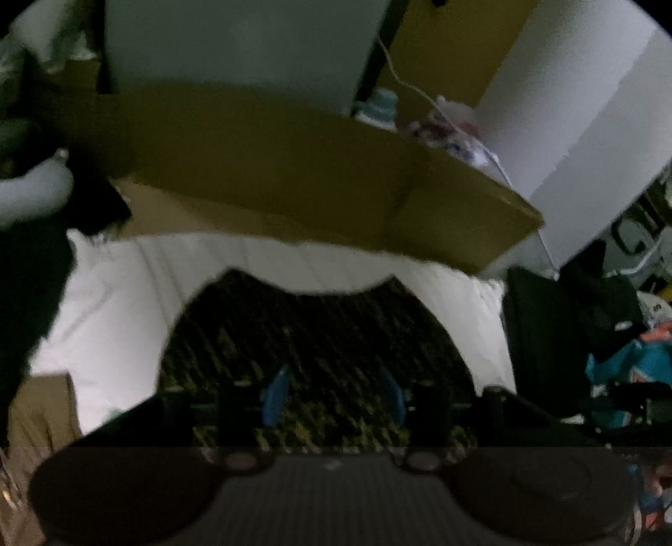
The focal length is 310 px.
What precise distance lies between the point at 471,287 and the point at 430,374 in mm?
211

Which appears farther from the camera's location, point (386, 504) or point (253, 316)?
point (253, 316)

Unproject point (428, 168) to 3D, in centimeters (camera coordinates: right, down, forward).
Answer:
(12.0, -15.8, 38.9)

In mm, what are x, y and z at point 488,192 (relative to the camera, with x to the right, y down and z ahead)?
(213, -132, 395)

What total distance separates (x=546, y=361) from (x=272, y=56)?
0.695 metres

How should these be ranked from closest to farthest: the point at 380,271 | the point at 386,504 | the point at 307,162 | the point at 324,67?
the point at 386,504, the point at 324,67, the point at 307,162, the point at 380,271

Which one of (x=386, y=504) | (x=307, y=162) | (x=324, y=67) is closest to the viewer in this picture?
(x=386, y=504)

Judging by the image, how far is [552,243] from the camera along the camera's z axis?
41.8cm

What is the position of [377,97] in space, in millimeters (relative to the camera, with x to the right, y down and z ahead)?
(58, -296, 425)

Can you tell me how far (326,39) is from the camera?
318mm

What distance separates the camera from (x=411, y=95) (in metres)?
0.543

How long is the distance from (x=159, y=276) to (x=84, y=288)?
13.4cm

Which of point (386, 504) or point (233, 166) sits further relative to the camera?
point (233, 166)

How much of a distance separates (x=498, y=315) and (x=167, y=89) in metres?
0.729

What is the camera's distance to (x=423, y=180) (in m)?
0.396

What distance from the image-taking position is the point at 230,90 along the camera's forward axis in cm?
38.1

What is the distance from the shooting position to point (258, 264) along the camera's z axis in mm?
486

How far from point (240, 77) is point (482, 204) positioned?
40.0 cm

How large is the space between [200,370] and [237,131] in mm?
351

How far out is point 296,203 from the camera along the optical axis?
19.78 inches

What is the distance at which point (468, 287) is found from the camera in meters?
0.562

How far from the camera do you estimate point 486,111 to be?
540 millimetres
